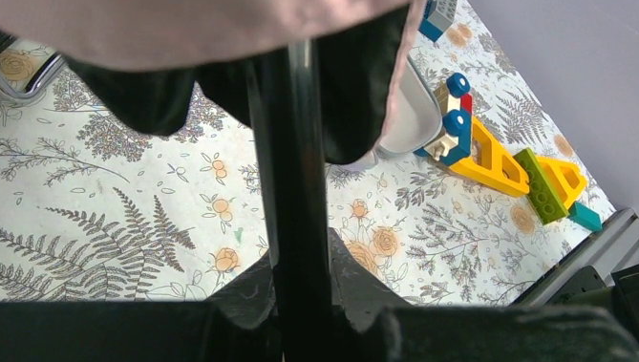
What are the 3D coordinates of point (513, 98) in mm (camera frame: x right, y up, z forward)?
(300, 127, 636)

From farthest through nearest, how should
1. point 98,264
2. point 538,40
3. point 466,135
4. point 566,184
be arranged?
point 538,40, point 566,184, point 466,135, point 98,264

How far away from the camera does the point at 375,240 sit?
381mm

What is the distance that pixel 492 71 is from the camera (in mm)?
646

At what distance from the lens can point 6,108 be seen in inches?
11.06

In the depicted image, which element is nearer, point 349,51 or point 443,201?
point 349,51

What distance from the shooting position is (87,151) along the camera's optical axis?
0.29 metres

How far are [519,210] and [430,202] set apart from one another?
14.6 centimetres

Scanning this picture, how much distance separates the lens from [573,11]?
631 millimetres

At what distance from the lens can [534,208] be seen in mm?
525

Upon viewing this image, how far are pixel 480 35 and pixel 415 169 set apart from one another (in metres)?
0.37

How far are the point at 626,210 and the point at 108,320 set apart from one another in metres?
0.78

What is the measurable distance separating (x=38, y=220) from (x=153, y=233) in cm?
7.0

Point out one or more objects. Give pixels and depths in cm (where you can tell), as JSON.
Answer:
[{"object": "shaft", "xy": [295, 189]}, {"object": "yellow brick build", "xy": [492, 165], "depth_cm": 48.7}, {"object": "canopy", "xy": [195, 8]}]

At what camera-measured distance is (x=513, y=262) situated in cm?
45.8

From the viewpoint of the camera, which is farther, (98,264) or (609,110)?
(609,110)

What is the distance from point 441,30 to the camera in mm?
585

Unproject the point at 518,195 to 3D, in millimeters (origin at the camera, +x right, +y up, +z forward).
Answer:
(248, -18, 512)
